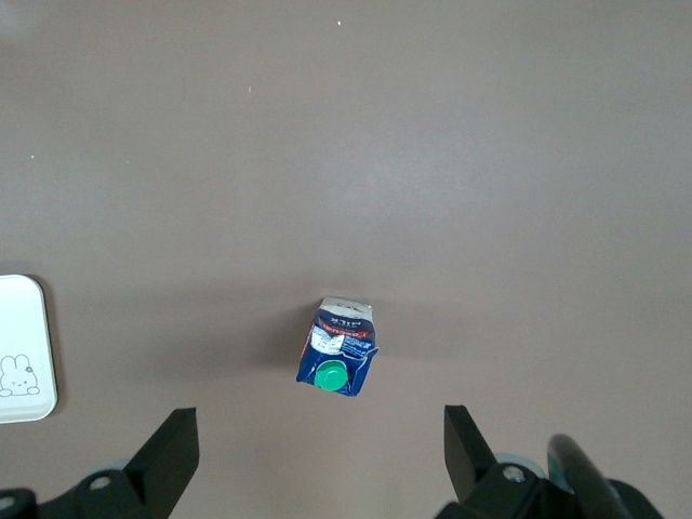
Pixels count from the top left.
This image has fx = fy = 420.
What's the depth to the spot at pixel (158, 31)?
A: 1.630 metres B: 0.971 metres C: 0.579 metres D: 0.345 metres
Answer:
C
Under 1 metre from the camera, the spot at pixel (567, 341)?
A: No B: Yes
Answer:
B
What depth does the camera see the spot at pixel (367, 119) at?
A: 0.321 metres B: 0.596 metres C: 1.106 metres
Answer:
B
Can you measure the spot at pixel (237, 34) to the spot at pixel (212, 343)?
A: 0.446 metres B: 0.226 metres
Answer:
A
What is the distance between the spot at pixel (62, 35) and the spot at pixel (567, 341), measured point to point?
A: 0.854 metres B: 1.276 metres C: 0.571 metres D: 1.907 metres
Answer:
A
